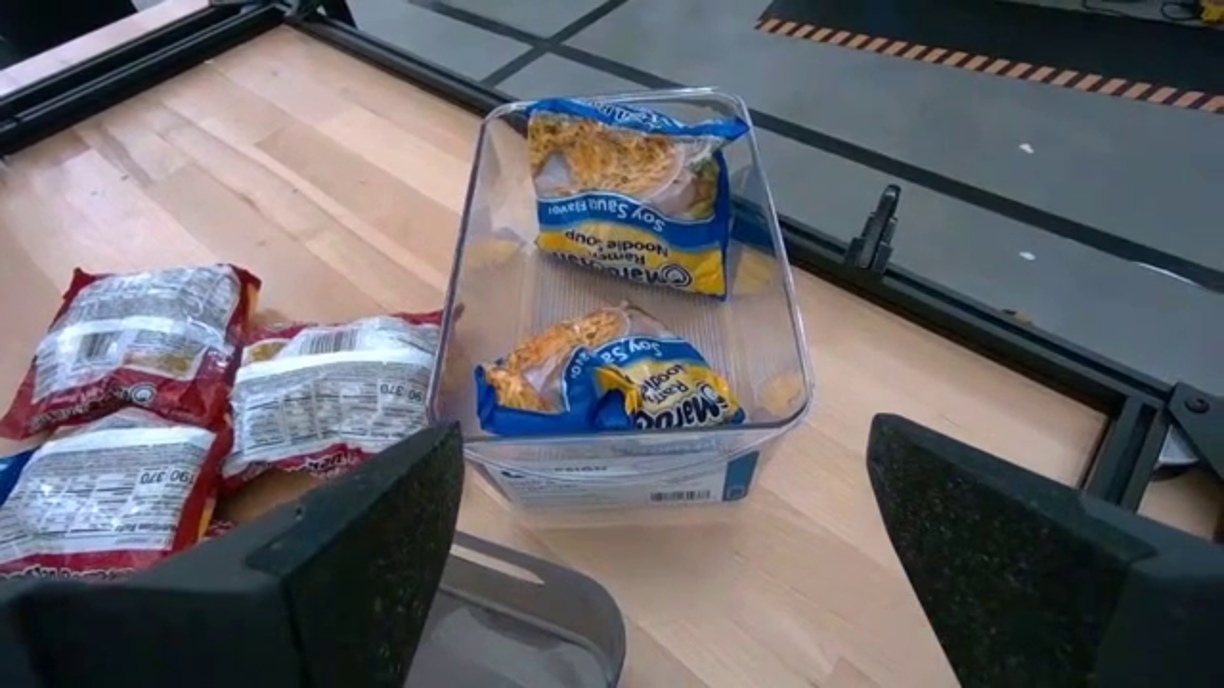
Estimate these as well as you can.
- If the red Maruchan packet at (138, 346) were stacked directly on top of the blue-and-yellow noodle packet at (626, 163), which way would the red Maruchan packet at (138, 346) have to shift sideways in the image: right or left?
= right
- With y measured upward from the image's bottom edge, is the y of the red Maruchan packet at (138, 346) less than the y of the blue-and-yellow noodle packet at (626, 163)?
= yes
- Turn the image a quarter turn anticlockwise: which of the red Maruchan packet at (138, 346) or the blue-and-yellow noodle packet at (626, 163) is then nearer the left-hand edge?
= the blue-and-yellow noodle packet
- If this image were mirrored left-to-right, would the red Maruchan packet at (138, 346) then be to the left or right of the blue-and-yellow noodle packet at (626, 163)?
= right
